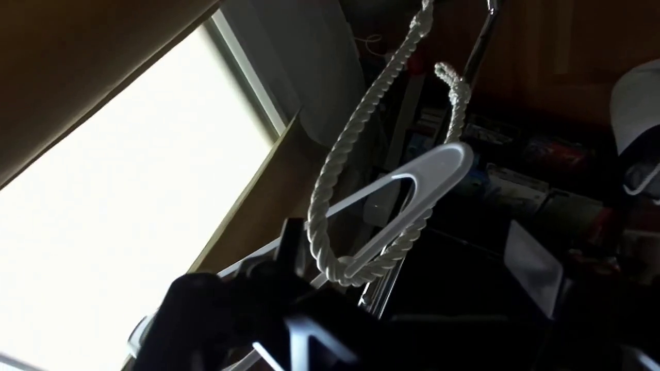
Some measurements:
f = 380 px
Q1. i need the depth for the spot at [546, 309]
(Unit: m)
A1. 0.13 m

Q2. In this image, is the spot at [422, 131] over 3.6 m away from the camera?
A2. Nope

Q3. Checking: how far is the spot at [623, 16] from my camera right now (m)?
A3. 1.28 m

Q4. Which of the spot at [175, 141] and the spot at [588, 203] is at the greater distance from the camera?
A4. The spot at [588, 203]

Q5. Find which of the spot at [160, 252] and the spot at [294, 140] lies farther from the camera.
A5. The spot at [294, 140]

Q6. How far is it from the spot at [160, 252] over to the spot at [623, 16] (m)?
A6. 1.63 m

